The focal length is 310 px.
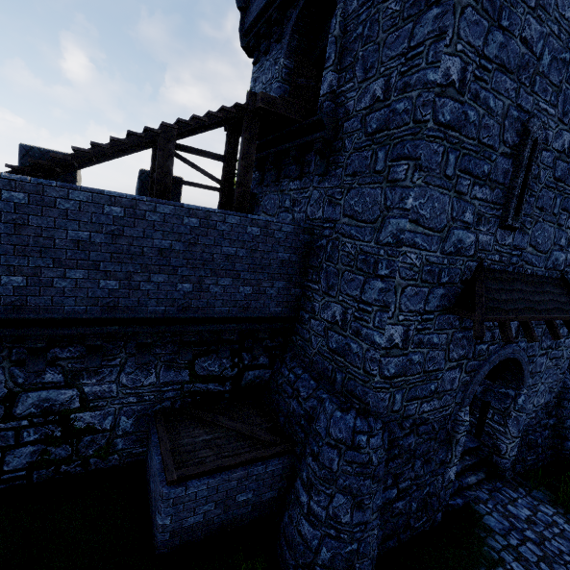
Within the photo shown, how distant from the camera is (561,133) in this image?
24.6 ft

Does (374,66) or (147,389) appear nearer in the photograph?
(374,66)

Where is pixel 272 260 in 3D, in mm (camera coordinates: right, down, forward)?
(-319, -631, 7984)

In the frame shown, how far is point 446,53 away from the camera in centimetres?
531

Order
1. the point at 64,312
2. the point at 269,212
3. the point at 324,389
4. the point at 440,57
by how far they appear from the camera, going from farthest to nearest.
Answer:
the point at 269,212, the point at 324,389, the point at 64,312, the point at 440,57

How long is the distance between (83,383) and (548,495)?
44.0 ft

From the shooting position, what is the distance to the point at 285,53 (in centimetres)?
1015

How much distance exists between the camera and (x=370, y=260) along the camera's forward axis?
21.2 ft

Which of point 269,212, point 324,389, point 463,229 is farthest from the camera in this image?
point 269,212

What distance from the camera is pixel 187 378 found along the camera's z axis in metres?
8.15

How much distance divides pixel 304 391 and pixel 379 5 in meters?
8.87

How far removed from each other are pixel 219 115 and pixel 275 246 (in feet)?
11.3

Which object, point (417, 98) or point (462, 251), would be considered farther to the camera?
point (462, 251)

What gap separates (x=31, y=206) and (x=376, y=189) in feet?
21.4

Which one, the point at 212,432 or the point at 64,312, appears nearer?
the point at 64,312

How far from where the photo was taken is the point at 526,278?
26.3 ft

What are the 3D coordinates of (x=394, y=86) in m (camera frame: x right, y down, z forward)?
(2.19, -3.96, 6.07)

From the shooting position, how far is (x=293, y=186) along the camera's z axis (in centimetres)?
936

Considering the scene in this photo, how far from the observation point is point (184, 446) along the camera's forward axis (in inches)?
274

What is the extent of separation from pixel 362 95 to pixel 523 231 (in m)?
5.16

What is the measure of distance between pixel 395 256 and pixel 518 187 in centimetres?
362

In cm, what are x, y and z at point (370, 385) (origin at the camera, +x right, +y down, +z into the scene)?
(178, 209, 644)

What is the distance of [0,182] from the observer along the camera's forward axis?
17.0 feet
